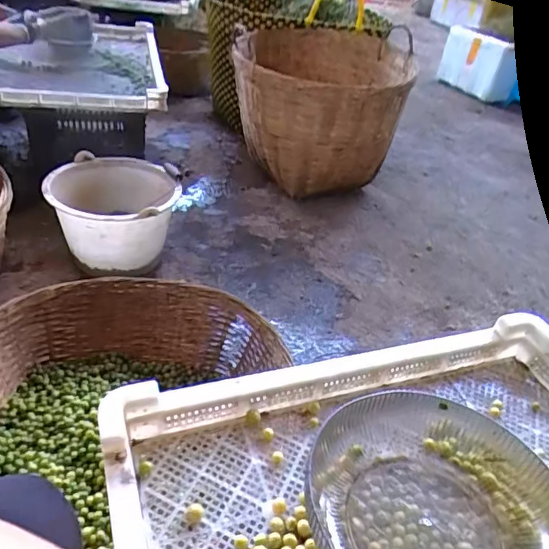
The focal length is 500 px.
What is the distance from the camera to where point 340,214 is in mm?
1603

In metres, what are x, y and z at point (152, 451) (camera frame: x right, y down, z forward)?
(-0.129, 0.188, 0.535)

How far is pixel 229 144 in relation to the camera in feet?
6.462

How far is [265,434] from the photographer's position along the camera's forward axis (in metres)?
0.557

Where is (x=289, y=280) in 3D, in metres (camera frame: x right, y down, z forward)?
(0.040, 0.016, 1.327)

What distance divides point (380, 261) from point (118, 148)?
42.96 inches

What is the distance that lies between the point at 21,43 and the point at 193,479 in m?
1.433

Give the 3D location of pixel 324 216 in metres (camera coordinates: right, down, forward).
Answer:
(0.158, -0.185, 1.596)

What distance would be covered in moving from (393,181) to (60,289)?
126.3 centimetres

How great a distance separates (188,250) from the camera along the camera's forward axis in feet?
4.600

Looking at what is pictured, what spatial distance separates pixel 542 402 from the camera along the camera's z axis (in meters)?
0.653

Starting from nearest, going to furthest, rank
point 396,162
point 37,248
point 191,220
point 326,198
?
1. point 37,248
2. point 191,220
3. point 326,198
4. point 396,162

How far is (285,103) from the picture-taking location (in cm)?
138.4

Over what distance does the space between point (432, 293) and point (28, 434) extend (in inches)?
39.68

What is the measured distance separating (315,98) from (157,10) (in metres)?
1.073

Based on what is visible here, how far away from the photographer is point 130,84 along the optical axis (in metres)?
1.525

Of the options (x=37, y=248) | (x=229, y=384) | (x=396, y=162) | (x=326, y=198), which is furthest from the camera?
(x=396, y=162)

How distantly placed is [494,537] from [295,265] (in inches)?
37.20

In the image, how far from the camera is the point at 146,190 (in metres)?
1.342

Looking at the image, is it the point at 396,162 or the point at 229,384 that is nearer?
the point at 229,384

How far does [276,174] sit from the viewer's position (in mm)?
1660

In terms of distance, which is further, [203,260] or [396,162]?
[396,162]

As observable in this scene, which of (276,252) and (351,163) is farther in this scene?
(351,163)
